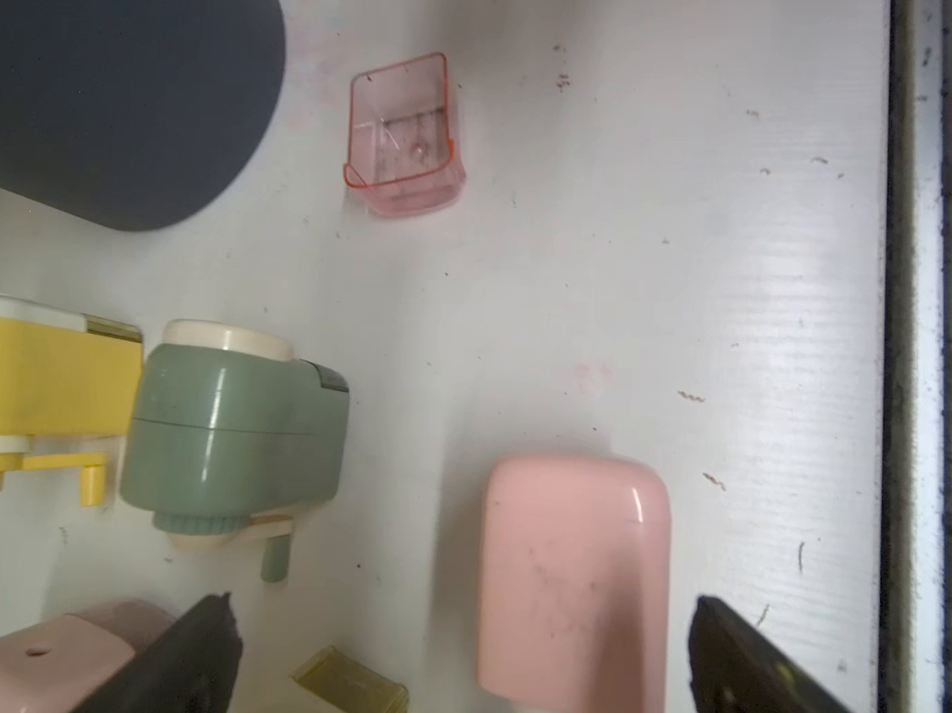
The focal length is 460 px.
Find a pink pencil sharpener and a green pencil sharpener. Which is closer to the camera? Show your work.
Pink pencil sharpener: at (575, 523), depth ≈ 12.6 cm
Green pencil sharpener: at (241, 411), depth ≈ 16.2 cm
Comparison: 12.6 < 16.2
Closer to the camera: pink pencil sharpener
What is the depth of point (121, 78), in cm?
19.9
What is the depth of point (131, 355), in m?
0.266
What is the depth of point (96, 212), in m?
0.249
